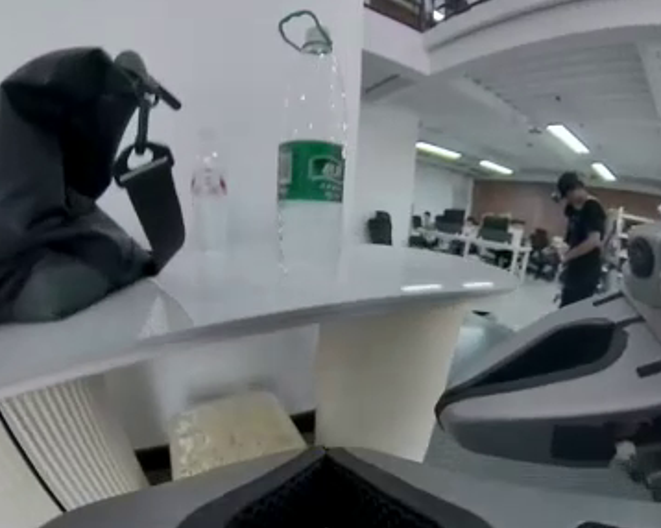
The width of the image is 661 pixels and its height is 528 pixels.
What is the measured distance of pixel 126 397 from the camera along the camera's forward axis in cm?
74.6

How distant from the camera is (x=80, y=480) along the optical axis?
219 millimetres

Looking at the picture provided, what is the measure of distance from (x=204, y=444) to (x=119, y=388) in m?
0.547

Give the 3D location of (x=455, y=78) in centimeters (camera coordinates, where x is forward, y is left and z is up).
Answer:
(272.2, -134.4, 205.8)

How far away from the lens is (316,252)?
0.367m

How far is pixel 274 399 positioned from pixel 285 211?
1.547ft

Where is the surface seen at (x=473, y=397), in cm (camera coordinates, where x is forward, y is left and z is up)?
(10.6, -6.4, -5.7)

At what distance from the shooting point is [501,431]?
0.278ft

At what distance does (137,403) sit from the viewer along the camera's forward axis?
0.765 metres

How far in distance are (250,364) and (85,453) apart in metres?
0.649

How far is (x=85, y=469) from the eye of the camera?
0.236 metres

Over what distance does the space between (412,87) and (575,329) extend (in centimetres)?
373.4

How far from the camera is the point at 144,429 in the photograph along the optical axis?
788mm

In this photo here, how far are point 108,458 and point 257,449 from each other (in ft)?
0.875

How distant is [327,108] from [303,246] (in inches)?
7.29

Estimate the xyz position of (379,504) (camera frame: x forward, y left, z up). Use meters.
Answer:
(0.064, -0.016, -0.072)

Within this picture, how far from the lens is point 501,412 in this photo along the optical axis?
0.288 ft

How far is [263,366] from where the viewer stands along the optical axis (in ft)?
2.973
